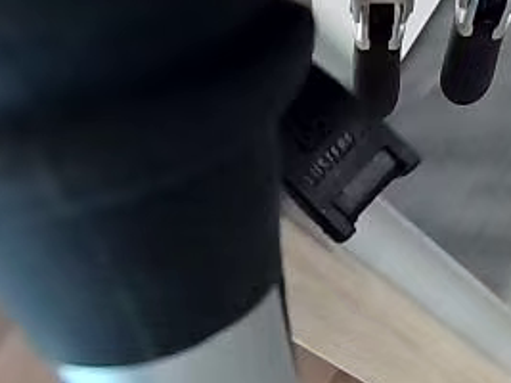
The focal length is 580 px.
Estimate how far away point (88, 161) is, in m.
0.046
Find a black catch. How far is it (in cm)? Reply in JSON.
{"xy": [335, 163], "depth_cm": 11.7}
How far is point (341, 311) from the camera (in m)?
0.188
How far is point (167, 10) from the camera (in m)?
0.047
